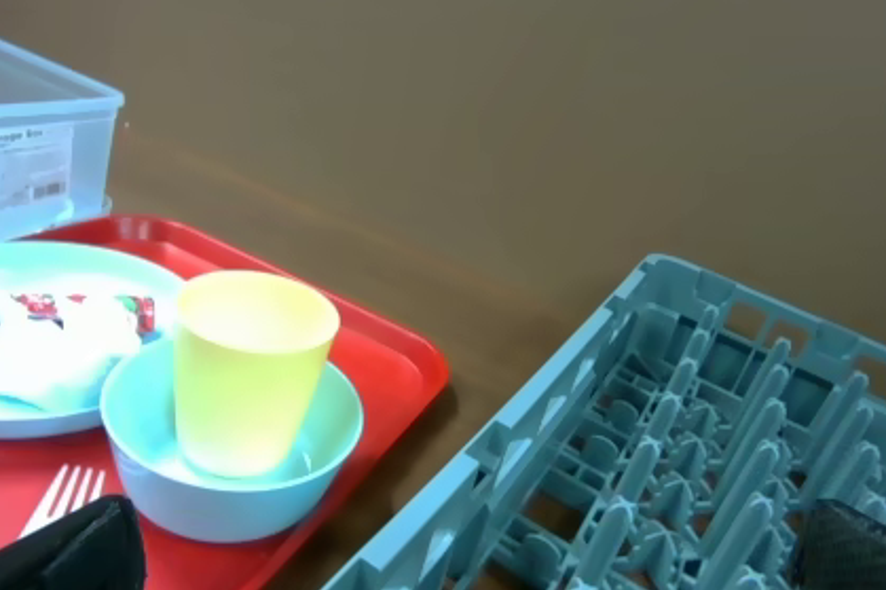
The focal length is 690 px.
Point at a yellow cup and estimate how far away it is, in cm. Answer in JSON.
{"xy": [259, 322], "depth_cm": 34.0}
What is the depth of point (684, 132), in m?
0.559
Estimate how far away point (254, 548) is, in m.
0.308
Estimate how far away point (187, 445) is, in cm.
33.1
